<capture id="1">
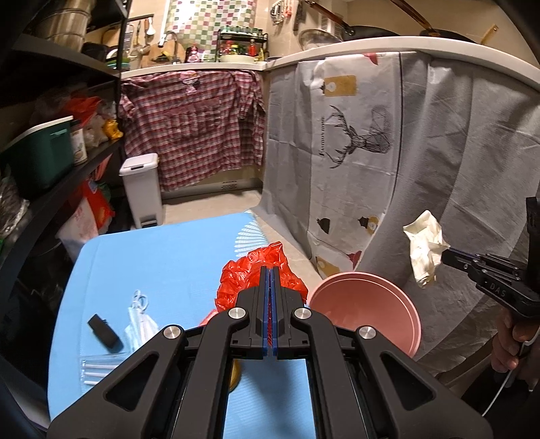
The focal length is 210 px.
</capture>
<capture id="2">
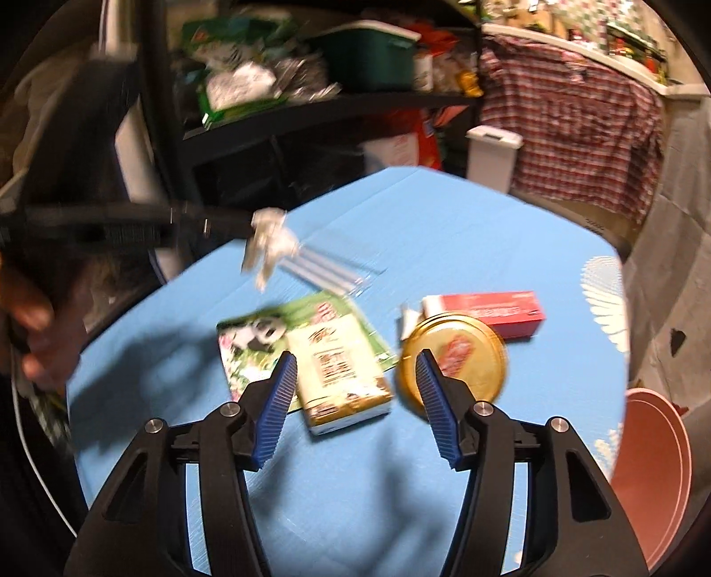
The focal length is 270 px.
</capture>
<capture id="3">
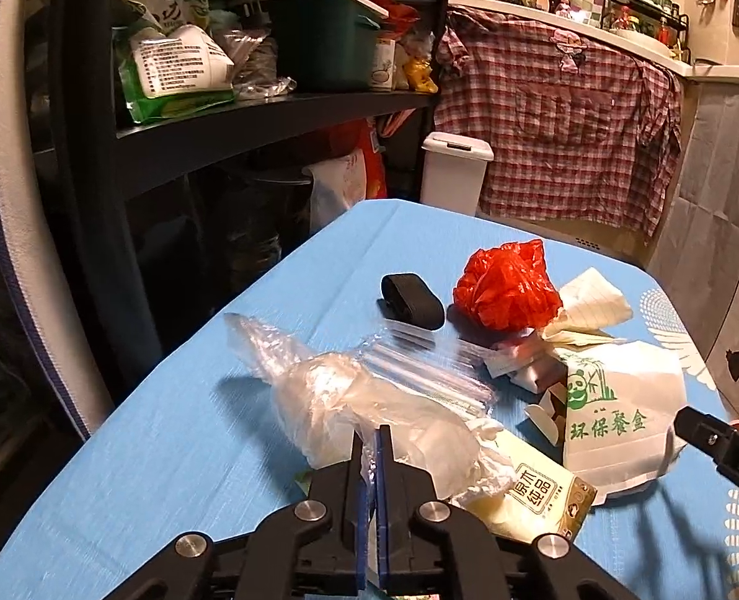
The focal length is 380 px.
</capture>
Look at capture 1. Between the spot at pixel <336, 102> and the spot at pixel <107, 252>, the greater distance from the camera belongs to the spot at pixel <336, 102>.
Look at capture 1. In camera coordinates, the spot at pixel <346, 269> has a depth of 655mm.
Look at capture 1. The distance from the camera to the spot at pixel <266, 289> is 101mm.
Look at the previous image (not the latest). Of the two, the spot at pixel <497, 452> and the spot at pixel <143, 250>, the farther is the spot at pixel <143, 250>.
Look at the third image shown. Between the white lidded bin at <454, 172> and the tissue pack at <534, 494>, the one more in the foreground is the tissue pack.
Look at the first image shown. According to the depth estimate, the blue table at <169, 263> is 368mm from the camera.
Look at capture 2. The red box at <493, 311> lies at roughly 198mm from the camera.
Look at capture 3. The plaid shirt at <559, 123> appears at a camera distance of 992mm.
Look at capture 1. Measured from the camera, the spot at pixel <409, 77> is 303mm away.
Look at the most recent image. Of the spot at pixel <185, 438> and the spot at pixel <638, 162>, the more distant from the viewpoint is the spot at pixel <638, 162>.
